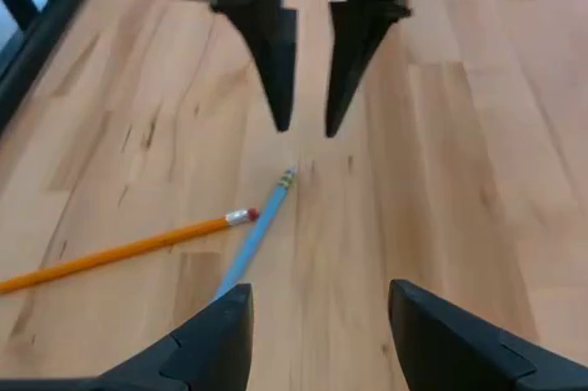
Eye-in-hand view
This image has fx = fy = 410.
(1) Which sideways move, left or right, lines the gripper up with the blue pencil at pixel (254, 239)?
Solution: Left
(2) In camera terms, the target is the blue pencil at pixel (254, 239): what left/right, up/down and forward/back move should the orange pencil at pixel (243, 216) make to get there? A rough figure will do.
Solution: Right: 8 millimeters, then down: 15 millimeters, then back: 8 millimeters
